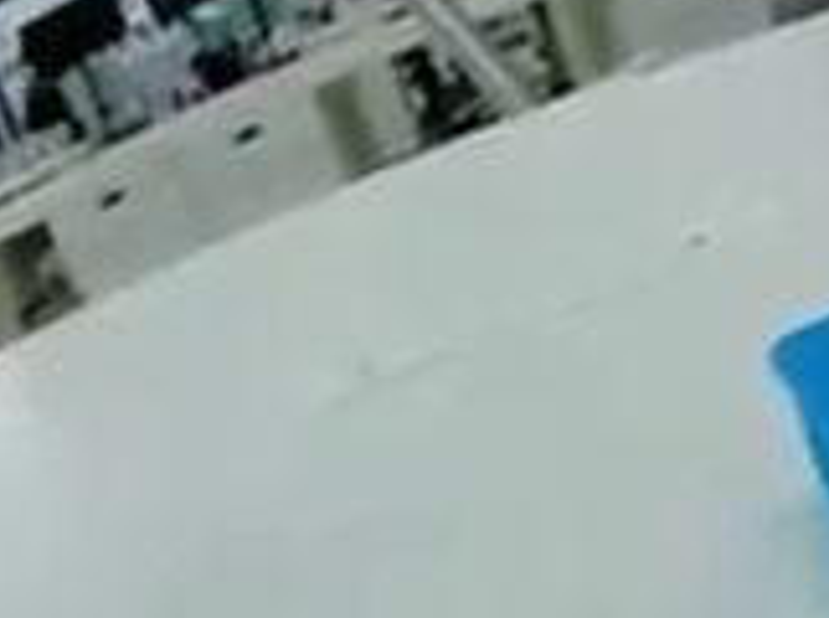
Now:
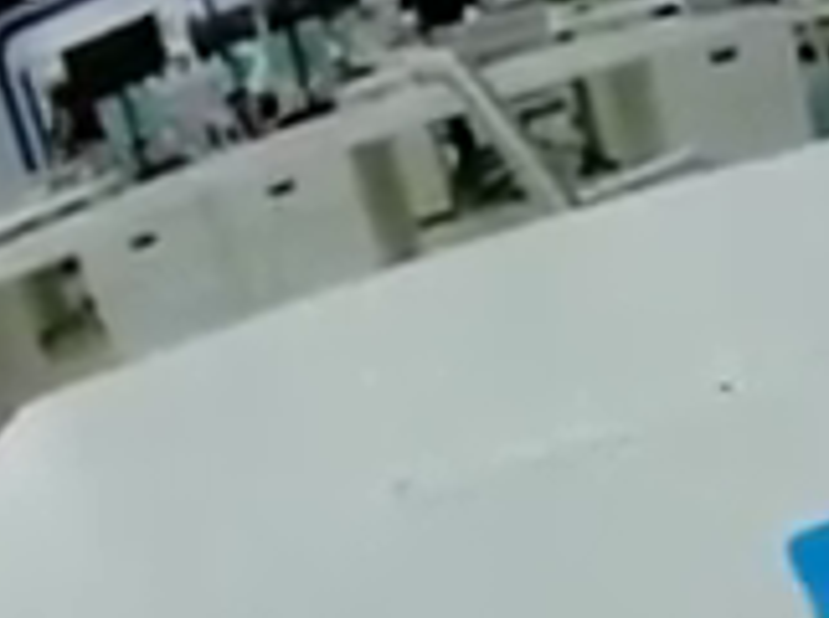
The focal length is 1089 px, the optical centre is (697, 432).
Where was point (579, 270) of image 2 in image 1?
[549, 151]
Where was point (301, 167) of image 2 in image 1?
[266, 112]
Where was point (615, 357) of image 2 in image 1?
[585, 230]
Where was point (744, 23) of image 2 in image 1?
out of view
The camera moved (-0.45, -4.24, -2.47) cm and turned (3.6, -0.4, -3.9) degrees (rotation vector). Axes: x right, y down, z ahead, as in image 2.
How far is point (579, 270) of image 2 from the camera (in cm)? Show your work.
Same point in image 1: (549, 151)
Lens distortion: small
With the camera's turn undone = (549, 151) rotated by (-3.6, 0.4, 3.9) degrees = (576, 214)
Parallax in y = 214 − 270 = -56 px
Pixels from centre = 214 − 432 = -218 px
Depth = (focal length × move down − pixels from centre × move ahead) ÷ parallax = (1089 × (-4.24) − (-218) × (-2.47)) ÷ (-56) = (-4617.36 − 538.46) ÷ (-56) = -5155.82 ÷ (-56) = 92.1 cm
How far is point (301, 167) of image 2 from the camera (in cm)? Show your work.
Same point in image 1: (266, 112)
Lens distortion: too large to triangulate
Depth ≈ 251.1 cm
